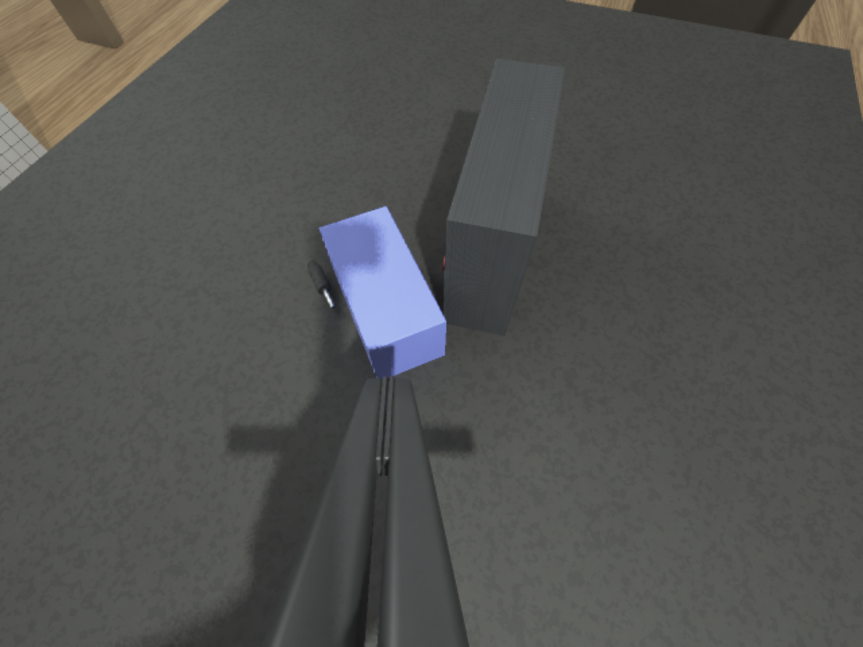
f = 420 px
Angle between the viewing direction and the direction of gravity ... 29 degrees
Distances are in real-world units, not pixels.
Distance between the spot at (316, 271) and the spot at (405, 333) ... 11.0 cm
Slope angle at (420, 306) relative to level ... 0 degrees
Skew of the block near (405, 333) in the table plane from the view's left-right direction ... 66 degrees
